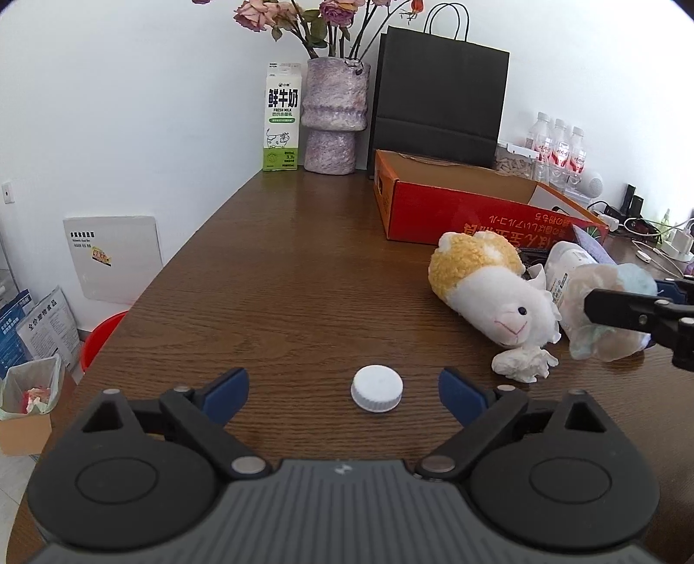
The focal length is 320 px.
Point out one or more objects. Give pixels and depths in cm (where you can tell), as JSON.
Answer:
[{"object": "milk carton", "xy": [281, 117], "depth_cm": 57.0}, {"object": "crumpled tissue", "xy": [525, 365], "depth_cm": 18.2}, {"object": "black paper bag", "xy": [438, 100], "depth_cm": 53.3}, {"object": "wooden table", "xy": [282, 282], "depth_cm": 27.9}, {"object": "white bottle cap", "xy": [376, 388], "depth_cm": 17.7}, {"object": "red bucket", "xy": [102, 339]}]

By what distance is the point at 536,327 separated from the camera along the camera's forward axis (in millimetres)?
193

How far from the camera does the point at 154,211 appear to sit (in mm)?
776

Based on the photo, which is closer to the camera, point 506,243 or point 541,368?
point 541,368

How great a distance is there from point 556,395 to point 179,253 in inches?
14.38

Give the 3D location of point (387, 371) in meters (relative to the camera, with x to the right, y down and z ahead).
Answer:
(0.026, 0.048, 0.189)

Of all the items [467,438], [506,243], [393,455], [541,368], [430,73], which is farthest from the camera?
[430,73]

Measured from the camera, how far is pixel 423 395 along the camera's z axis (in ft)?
0.61

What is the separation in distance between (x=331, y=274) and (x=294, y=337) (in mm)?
91

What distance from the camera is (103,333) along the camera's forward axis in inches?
30.01

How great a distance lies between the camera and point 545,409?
8.0 centimetres

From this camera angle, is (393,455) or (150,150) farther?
(150,150)

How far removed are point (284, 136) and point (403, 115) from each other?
239mm

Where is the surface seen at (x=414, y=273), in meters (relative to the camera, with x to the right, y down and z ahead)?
(0.068, -0.017, 0.310)

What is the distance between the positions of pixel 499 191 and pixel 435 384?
48.8 cm

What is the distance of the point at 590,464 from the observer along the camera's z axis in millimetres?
47

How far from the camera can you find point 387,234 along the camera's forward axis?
0.37m

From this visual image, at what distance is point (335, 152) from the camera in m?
0.60
